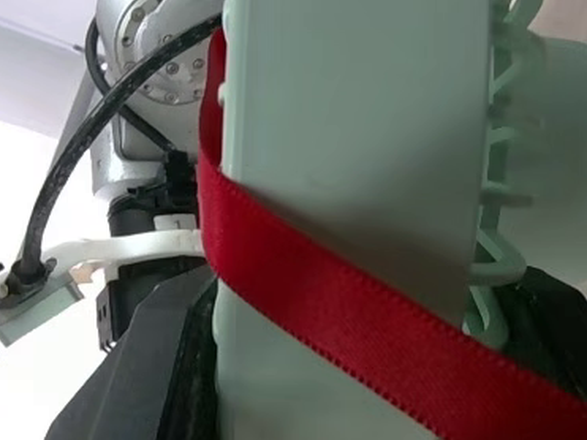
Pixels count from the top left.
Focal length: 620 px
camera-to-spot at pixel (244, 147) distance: 6 cm.
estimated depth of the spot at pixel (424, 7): 6 cm.
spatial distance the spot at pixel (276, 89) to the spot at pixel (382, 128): 1 cm.
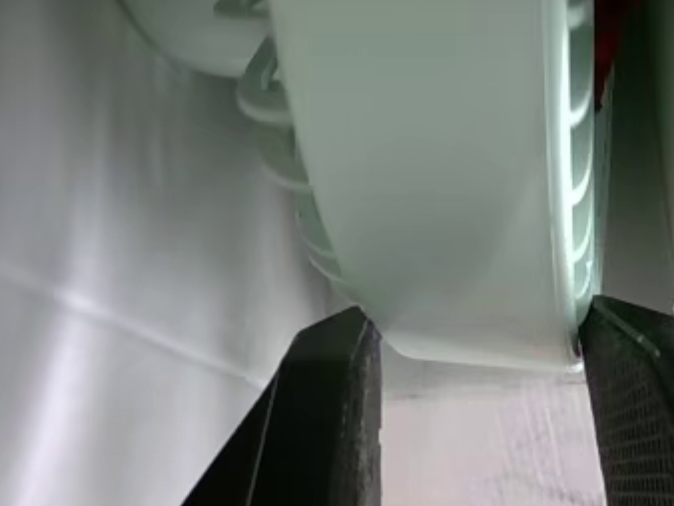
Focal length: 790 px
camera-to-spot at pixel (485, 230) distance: 7 cm.
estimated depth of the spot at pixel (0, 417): 9 cm.
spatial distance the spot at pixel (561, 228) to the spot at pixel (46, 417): 7 cm.
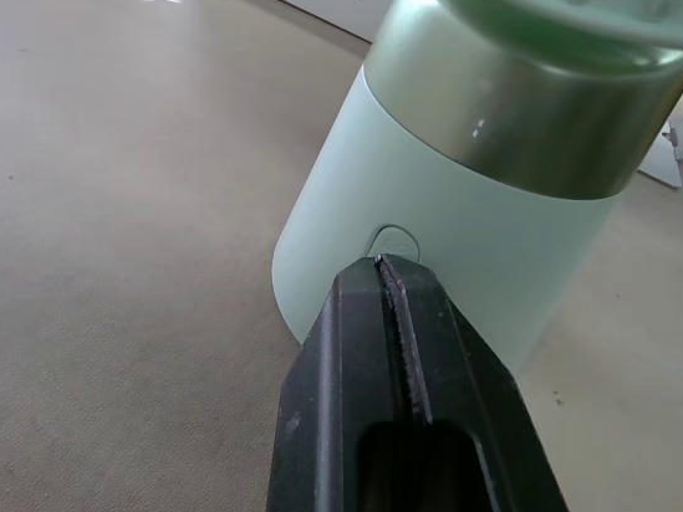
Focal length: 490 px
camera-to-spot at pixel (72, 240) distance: 13 cm.
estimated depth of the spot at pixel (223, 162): 17 cm.
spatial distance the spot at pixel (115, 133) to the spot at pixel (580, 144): 14 cm.
